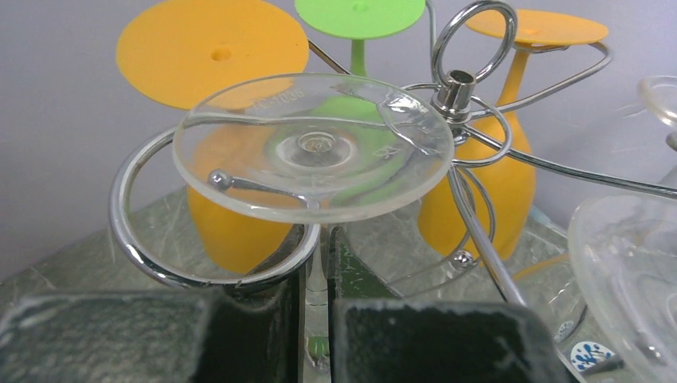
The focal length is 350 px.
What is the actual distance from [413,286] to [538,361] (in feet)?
1.45

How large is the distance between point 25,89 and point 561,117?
2.186 feet

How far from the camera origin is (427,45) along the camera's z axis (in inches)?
23.50

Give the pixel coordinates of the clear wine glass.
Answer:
(314, 148)

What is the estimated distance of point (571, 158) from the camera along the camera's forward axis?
52.8cm

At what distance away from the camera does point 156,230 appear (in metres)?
0.47

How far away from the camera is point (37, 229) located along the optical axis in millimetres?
411

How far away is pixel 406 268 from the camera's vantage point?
18.48 inches

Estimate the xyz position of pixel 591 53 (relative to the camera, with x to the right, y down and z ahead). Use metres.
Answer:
(0.334, -0.185, 0.448)

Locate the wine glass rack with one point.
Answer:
(454, 88)

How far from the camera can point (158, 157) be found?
48.6 cm

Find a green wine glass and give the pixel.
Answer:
(359,12)

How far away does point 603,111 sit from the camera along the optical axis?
0.47 meters

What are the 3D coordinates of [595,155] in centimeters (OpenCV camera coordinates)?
(38.1, -5.6, 50.2)

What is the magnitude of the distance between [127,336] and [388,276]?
0.45 m

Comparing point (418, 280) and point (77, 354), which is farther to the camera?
point (418, 280)

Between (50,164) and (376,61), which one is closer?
(50,164)

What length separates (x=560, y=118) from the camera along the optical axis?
510mm

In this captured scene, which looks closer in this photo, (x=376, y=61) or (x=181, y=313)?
(x=181, y=313)

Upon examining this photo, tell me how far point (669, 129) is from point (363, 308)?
0.59 meters
